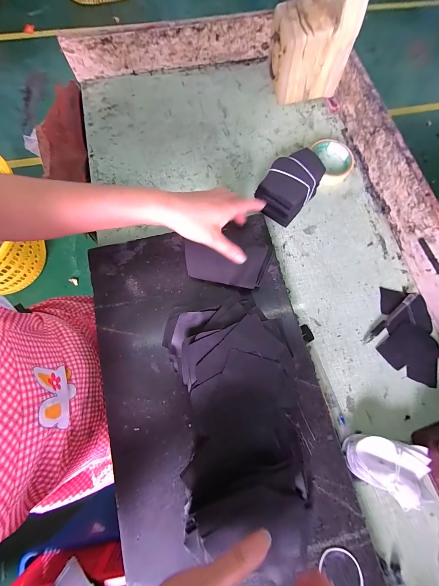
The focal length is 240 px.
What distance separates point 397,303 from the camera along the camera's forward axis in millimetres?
414

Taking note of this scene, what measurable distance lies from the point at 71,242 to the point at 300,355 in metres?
1.251

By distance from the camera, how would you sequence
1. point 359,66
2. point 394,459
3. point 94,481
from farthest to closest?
point 359,66 → point 94,481 → point 394,459

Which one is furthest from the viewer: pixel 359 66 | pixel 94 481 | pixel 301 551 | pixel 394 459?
pixel 359 66

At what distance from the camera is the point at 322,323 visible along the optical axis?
401 millimetres

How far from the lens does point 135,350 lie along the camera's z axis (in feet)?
1.165

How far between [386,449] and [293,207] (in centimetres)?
37.4

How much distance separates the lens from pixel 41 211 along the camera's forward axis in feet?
0.866

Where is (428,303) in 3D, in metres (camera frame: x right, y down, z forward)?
(0.355, 0.017, 0.414)

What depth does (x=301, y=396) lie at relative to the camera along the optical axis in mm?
348

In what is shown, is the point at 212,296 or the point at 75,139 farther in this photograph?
the point at 75,139

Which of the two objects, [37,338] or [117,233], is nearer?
[37,338]

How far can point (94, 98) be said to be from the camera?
51.5cm

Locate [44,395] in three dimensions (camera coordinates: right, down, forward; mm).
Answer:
(-175, 102, 243)

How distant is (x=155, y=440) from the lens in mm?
325

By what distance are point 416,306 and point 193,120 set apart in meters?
0.555

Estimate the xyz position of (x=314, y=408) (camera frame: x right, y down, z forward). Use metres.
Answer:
(0.134, 0.163, 0.343)

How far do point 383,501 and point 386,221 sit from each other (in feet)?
1.473

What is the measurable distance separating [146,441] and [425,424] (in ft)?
1.344

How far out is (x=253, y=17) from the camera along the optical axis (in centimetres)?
49.6

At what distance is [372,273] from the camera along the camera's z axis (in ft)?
1.410

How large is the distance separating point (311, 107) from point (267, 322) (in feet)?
1.655
